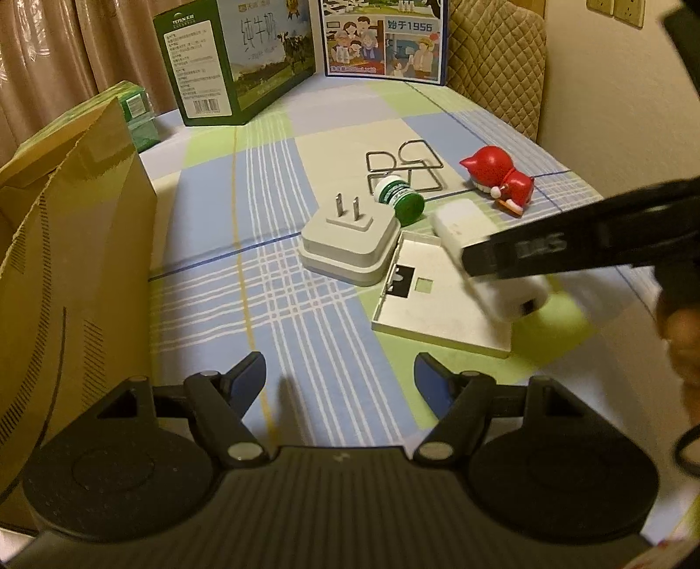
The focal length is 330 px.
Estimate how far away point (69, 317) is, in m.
0.113
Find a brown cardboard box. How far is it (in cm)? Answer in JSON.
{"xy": [76, 192], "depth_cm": 14.0}
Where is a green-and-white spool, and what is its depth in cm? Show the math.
Position in the image: (392, 190)
Edge pixels: (380, 179), (419, 218)
Apparent span = √((419 - 380)² + (218 - 179)²) = 55 px
Physical span ≈ 4.5 cm
Distance = focal length · physical span / apparent span = 330 · 4.5 / 55 = 27.0 cm
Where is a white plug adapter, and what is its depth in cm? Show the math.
Position in the image: (346, 244)
Edge pixels: (308, 222), (393, 249)
Apparent span = √((393 - 308)² + (249 - 222)²) = 89 px
Physical span ≈ 6.4 cm
Distance = focal length · physical span / apparent span = 330 · 6.4 / 89 = 23.7 cm
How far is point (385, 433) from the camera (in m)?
0.160
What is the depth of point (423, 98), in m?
0.451
